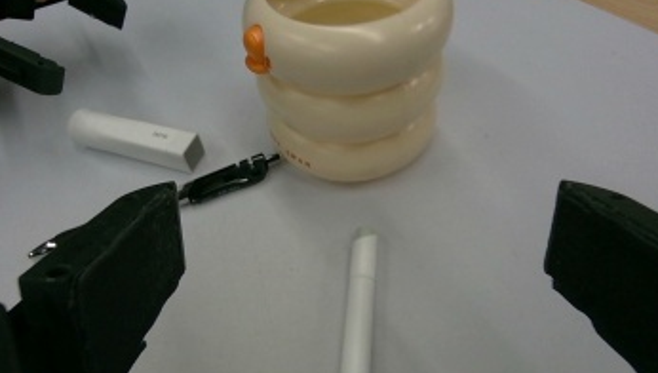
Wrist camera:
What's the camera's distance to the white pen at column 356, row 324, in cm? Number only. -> 19.0
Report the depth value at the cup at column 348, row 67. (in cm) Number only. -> 17.5
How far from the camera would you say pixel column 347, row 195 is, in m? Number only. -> 0.238
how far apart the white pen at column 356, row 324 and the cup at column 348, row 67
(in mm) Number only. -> 114
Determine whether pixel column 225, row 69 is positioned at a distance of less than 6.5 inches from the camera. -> nope
